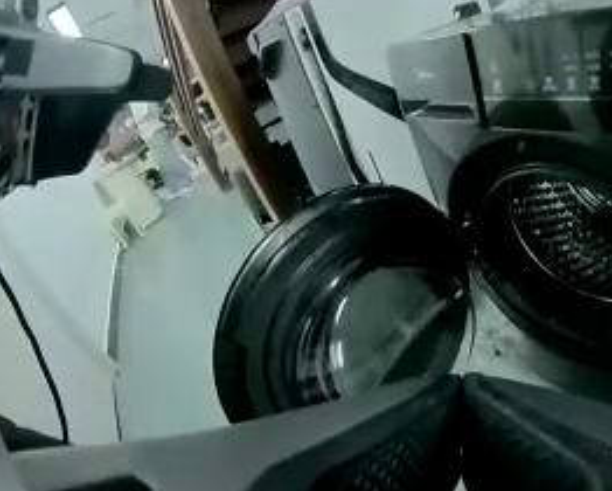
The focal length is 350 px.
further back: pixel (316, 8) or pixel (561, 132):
Pixel (316, 8)
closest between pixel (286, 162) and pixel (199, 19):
Pixel (199, 19)
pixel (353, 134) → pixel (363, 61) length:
21 cm
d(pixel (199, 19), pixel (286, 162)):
84 cm
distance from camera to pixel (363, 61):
79 cm
